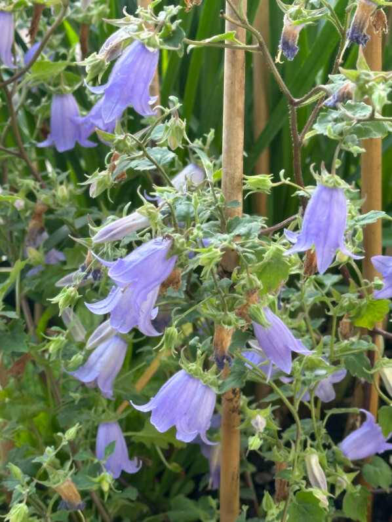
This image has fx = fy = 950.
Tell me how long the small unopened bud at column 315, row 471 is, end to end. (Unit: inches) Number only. 1.0
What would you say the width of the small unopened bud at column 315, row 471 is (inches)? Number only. 0.3
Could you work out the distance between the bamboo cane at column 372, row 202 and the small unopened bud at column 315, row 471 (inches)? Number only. 5.9
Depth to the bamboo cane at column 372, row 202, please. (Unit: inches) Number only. 20.1
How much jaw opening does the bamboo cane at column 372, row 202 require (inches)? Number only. 0.3
